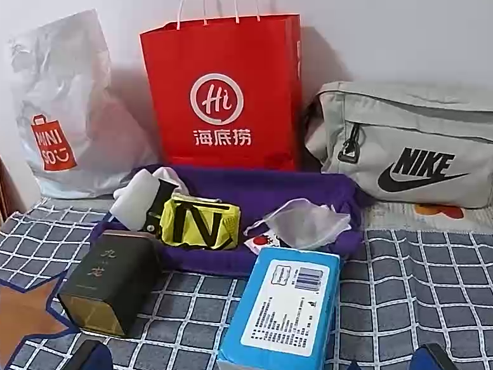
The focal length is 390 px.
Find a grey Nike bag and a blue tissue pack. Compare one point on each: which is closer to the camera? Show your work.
Grey Nike bag: pixel (407, 142), depth: about 54.3 cm
Blue tissue pack: pixel (273, 345), depth: about 33.6 cm
Compare the depths: 33.6 < 54.3
Closer to the camera: blue tissue pack
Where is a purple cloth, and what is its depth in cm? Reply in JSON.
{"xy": [255, 191], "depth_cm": 63.2}
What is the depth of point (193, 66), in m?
0.548
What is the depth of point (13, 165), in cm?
87.1
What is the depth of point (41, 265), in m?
0.531
